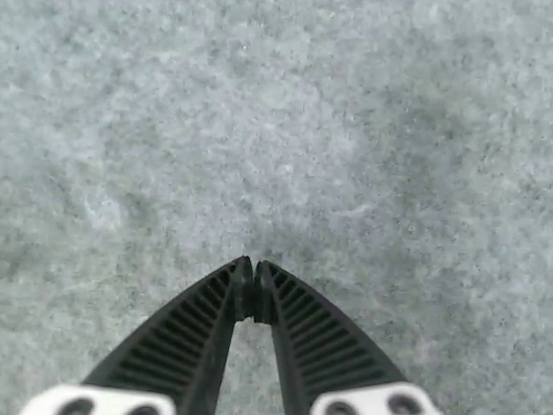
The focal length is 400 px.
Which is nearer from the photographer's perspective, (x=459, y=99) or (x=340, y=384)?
(x=340, y=384)

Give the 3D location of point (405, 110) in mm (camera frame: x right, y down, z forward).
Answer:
(54, -40, 168)

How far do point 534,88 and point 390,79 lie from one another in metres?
0.068

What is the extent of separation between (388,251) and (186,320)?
3.60 inches

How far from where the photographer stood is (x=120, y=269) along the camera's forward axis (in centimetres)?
14.5

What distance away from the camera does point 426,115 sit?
0.555ft

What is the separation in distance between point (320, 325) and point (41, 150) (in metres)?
0.118

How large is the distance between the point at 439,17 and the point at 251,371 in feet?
0.547

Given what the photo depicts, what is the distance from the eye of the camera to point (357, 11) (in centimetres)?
16.9

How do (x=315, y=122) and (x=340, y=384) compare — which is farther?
(x=315, y=122)

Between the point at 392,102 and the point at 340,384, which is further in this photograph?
the point at 392,102

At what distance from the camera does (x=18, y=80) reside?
147mm

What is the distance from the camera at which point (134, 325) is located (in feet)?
0.473

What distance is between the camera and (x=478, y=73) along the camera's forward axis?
17.5 cm

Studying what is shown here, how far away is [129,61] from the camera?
153 mm

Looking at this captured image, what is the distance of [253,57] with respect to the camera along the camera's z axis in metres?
0.160

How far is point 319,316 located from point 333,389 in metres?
0.023

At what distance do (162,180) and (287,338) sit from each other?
0.269ft

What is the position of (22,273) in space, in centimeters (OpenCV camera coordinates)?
(-9.0, 2.3, 14.1)

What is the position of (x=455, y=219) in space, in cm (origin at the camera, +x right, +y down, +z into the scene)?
(7.4, 0.5, 16.7)

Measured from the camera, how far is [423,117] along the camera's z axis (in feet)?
0.554
